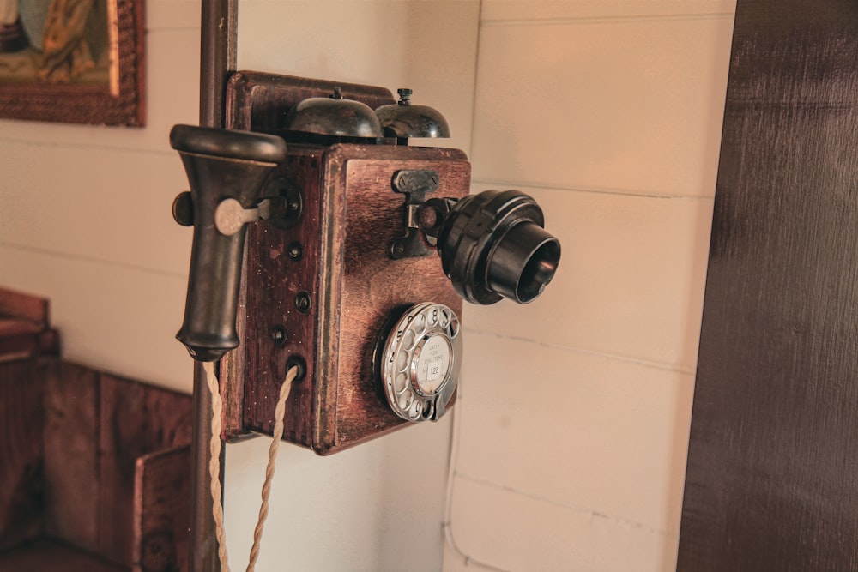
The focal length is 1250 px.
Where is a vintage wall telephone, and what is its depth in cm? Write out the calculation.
Location: (341, 257)
Edges: (266, 75), (407, 422)
Size in the image = √((407 - 266)² + (422 - 75)²) = 375 px
Real size ≈ 23.1 cm
Depth = focal length · real size / size in the image = 1250 · 23.1 / 375 = 77.0 cm
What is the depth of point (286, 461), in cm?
89.0
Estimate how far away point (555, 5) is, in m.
0.99
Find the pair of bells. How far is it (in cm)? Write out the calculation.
Location: (365, 118)
Edges: (287, 115), (446, 122)
Size in the image = √((446 - 287)² + (122 - 115)²) = 159 px
Real size ≈ 9.8 cm
Depth = focal length · real size / size in the image = 1250 · 9.8 / 159 = 77.0 cm
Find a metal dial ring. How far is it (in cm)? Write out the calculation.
Location: (421, 361)
Edges: (411, 420), (432, 302)
Size in the image = √((432 - 411)² + (420 - 302)²) = 120 px
Real size ≈ 7.9 cm
Depth = focal length · real size / size in the image = 1250 · 7.9 / 120 = 82.3 cm
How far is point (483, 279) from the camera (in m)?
0.78
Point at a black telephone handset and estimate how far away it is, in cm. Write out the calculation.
Location: (214, 226)
Edges: (204, 360), (226, 130)
Size in the image = √((226 - 204)² + (360 - 130)²) = 231 px
Real size ≈ 12.9 cm
Depth = focal length · real size / size in the image = 1250 · 12.9 / 231 = 69.8 cm
